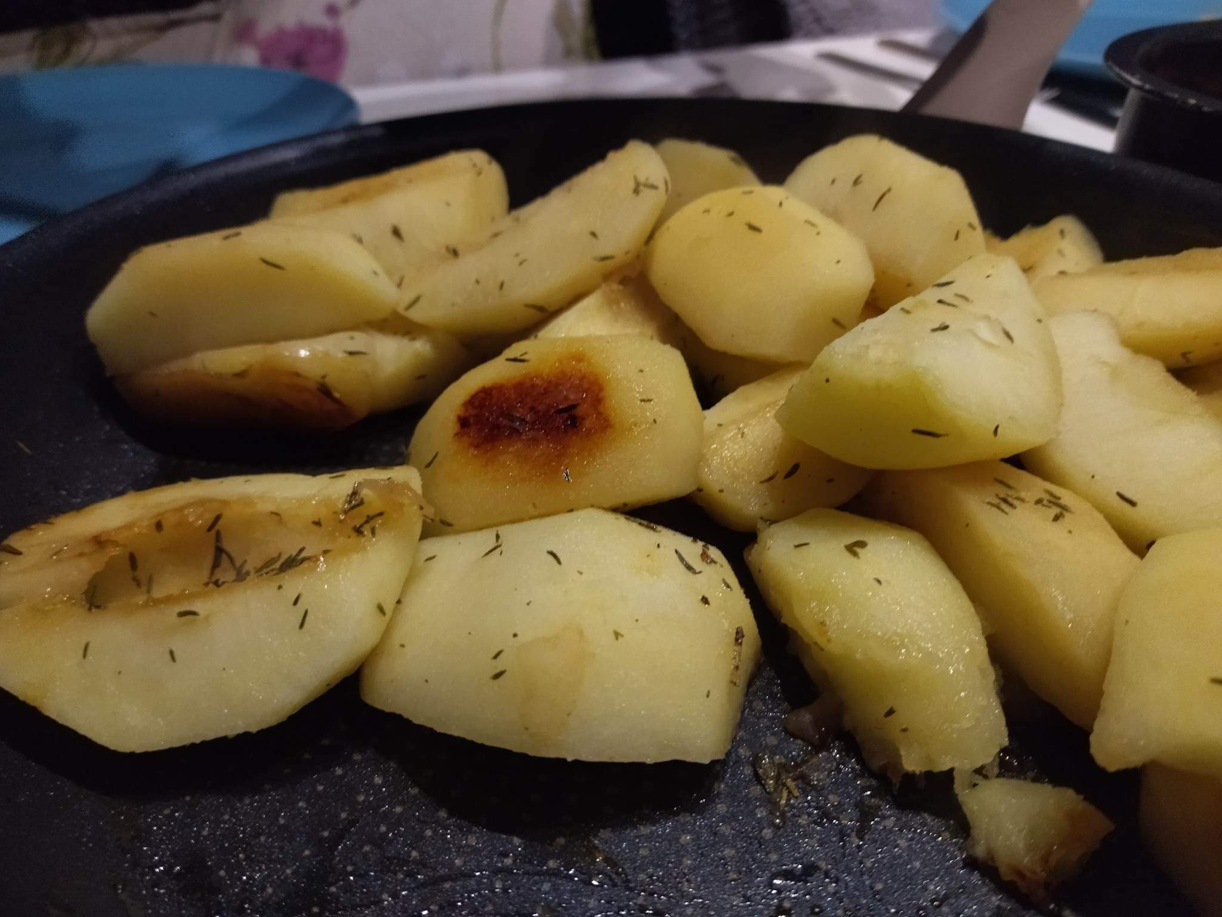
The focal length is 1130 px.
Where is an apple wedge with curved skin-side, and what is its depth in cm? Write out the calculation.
Pixel: (570, 641)
Edge pixels: (383, 637), (756, 648)
Size in the image = sqrt((756 - 383)^2 + (648 - 637)^2) = 373 px
Actual size: about 5.3 cm
Depth = focal length * actual size / size in the image = 1130 * 5.3 / 373 = 16.1 cm
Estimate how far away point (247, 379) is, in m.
0.199
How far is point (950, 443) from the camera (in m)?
0.164
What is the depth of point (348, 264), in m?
0.198
